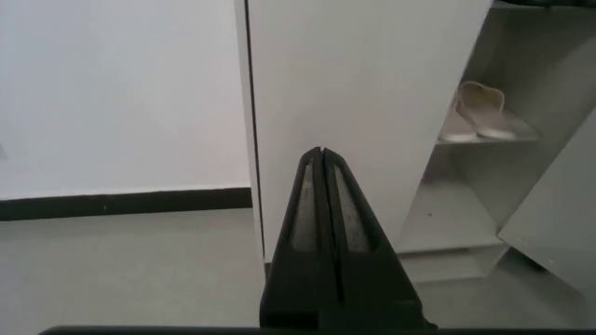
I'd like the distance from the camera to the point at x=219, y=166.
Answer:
71.7 cm
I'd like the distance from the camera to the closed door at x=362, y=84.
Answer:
32.0 cm
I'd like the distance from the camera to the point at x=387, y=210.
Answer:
46.9 cm
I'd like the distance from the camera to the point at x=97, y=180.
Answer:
70.6 cm
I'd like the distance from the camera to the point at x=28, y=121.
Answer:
59.9 cm
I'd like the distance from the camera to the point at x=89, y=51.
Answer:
53.1 cm
